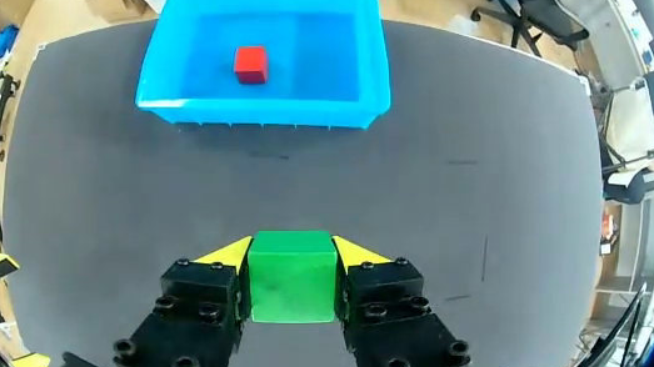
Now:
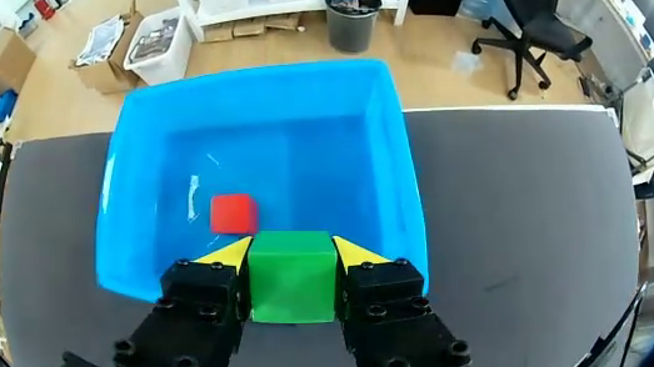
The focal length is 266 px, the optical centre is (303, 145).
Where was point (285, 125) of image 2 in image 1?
[293, 15]
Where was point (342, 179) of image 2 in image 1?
[331, 53]
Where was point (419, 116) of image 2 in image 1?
[400, 26]
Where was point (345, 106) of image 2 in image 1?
[339, 5]
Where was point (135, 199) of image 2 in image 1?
[169, 56]
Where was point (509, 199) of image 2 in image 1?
[466, 98]
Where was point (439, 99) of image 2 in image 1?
hidden
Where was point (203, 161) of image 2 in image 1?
[226, 35]
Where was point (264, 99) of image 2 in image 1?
out of view
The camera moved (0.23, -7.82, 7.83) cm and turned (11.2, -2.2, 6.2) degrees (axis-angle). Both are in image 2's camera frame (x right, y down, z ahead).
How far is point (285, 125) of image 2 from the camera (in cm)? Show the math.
In image 1: (293, 15)
Lens distortion: too large to triangulate
Depth ≈ 24.2 cm
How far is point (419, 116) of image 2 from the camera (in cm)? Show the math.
In image 1: (400, 26)
Lens distortion: too large to triangulate
Depth ≈ 24.2 cm
